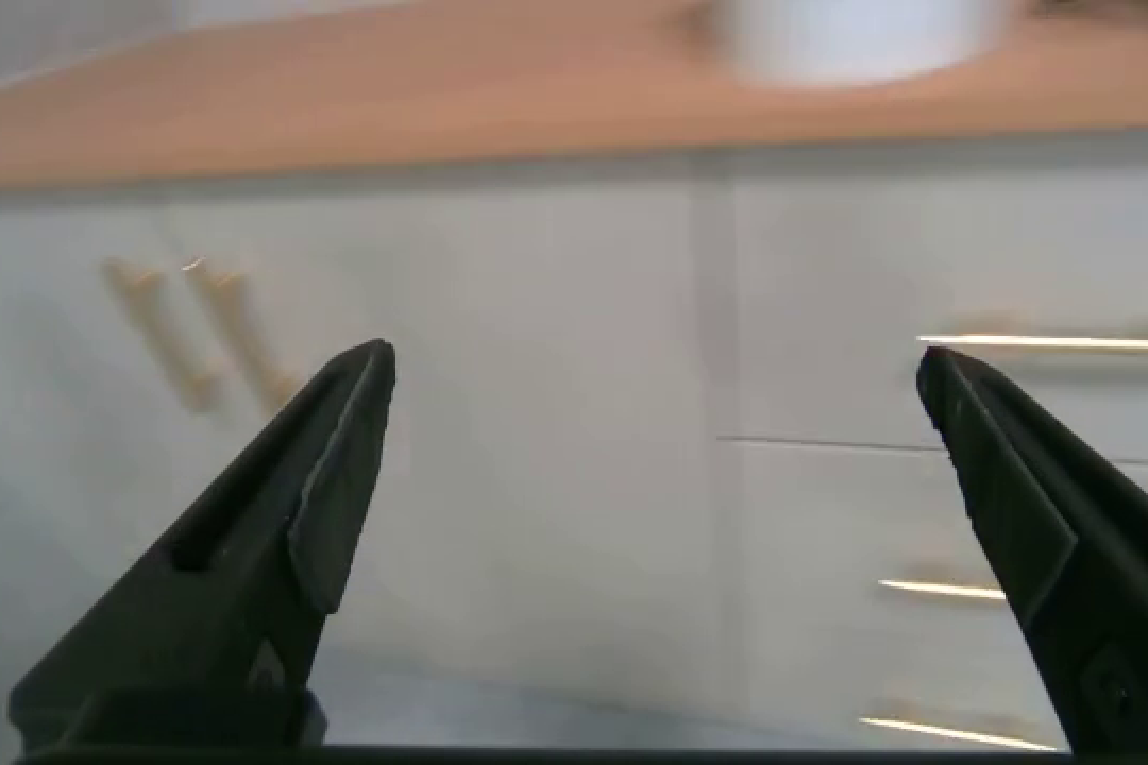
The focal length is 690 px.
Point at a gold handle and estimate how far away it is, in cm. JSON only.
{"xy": [134, 283], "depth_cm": 52.9}
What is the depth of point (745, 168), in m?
0.380
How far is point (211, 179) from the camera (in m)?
0.461
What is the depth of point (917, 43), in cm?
33.6
